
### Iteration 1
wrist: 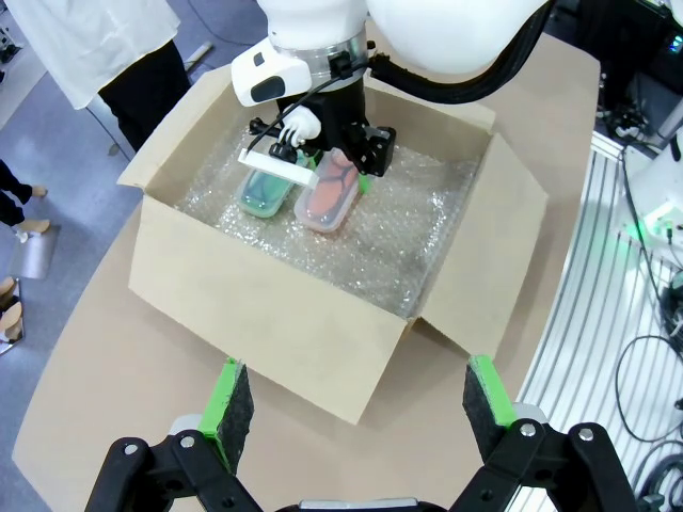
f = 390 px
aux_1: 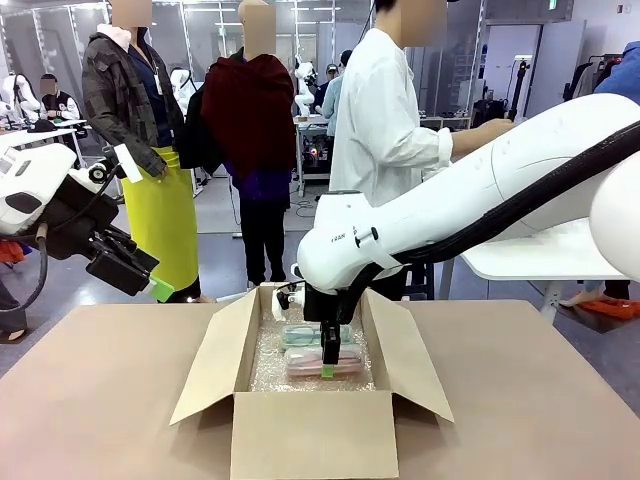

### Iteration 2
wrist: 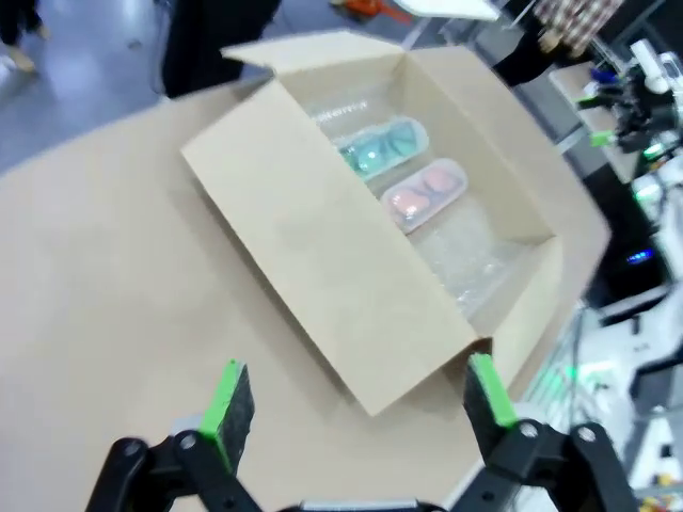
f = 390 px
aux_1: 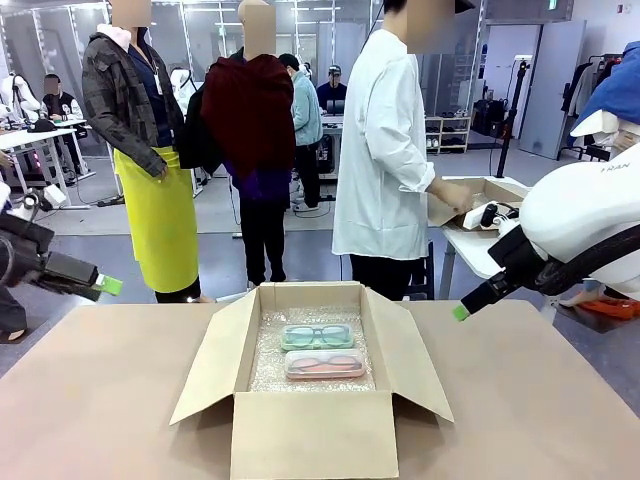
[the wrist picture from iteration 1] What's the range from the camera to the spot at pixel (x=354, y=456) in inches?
approx. 15.8 inches
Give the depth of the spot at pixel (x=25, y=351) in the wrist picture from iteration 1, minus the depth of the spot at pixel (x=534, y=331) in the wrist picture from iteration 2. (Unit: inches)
37.7 inches
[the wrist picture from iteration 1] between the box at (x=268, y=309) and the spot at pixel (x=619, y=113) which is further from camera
the spot at pixel (x=619, y=113)
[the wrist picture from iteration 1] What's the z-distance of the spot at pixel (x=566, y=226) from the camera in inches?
approx. 19.0 inches
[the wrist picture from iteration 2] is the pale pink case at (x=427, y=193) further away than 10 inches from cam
yes
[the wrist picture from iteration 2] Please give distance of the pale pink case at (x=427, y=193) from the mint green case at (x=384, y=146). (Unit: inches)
approx. 3.4 inches
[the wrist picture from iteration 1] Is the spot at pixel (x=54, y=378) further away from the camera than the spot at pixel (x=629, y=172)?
no
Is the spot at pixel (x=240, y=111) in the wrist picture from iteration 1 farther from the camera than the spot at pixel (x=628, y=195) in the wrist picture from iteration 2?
no
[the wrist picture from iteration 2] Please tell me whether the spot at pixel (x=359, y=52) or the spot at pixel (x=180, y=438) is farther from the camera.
the spot at pixel (x=359, y=52)
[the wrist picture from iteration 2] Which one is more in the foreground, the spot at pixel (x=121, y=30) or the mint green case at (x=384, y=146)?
the mint green case at (x=384, y=146)
